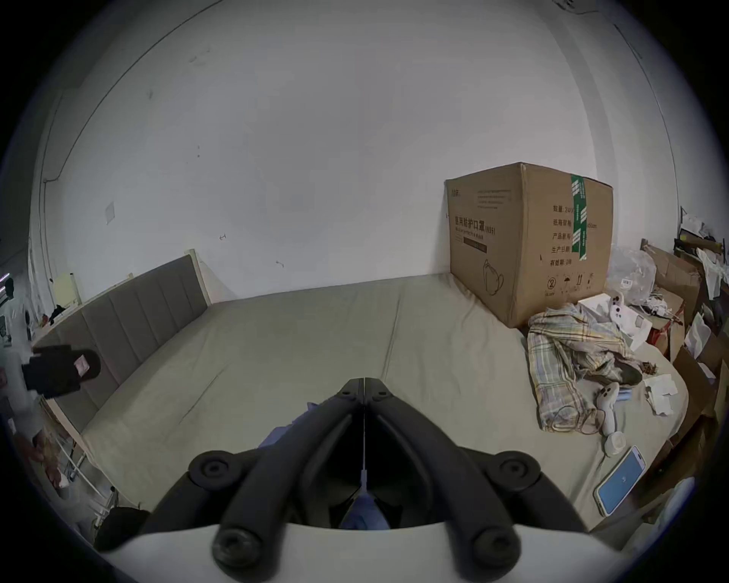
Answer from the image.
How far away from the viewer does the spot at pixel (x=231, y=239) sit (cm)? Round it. 106
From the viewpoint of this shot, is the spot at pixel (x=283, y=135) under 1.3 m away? Yes
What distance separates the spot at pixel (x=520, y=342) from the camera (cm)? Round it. 50
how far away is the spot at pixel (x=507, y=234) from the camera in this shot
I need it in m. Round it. 0.55
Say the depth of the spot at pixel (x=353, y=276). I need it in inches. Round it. 45
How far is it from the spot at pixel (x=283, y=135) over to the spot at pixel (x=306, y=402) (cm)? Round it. 117
